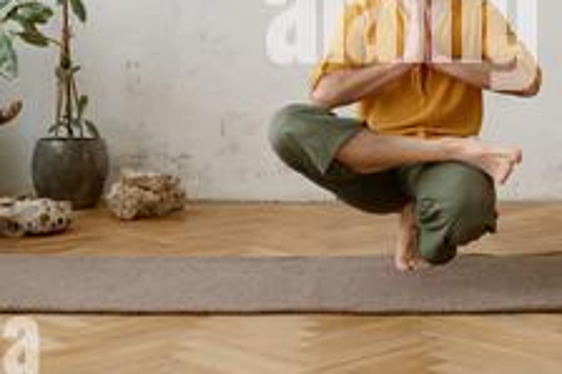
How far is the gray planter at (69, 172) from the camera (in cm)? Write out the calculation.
Edges: (31, 171), (108, 171)
Real size ≈ 28.9 cm
Apparent size = 108 - 31 = 77 px
Focal length ≈ 920 px
Depth = focal length * real size / apparent size = 920 * 28.9 / 77 = 345.3 cm
